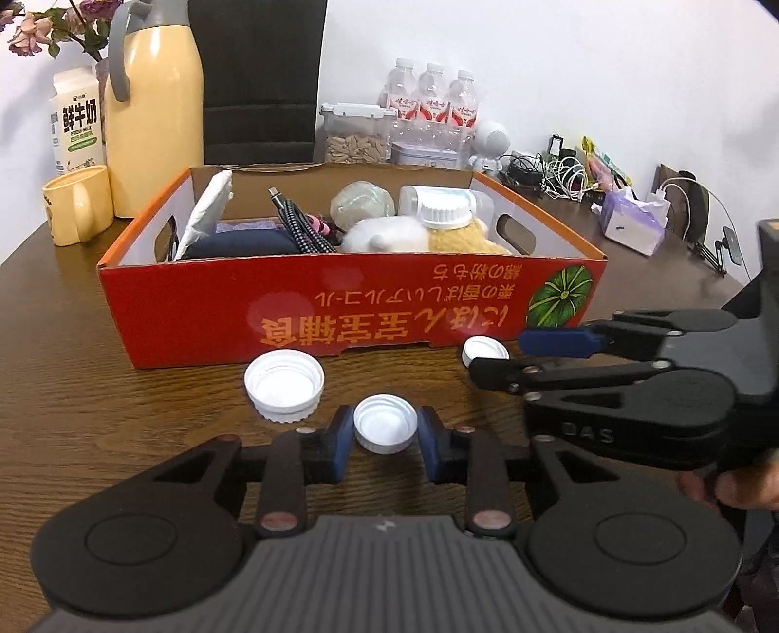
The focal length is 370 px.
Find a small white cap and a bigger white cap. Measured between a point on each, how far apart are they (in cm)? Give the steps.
Small white cap: at (385, 423), depth ≈ 15.5 cm
Bigger white cap: at (284, 384), depth ≈ 17.4 cm
Difference across the image ≈ 5.2 cm
Depth difference = 17.4 − 15.5 = 1.9 cm
Distance = √(difference across the image² + depth difference²) = √(5.2² + 1.9²) = 5.5 cm
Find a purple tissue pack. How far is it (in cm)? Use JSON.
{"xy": [632, 223], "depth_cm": 48.6}
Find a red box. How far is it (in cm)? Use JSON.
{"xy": [341, 310], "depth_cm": 19.3}
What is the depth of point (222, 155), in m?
0.478
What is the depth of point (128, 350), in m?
0.171
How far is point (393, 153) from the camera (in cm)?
58.3
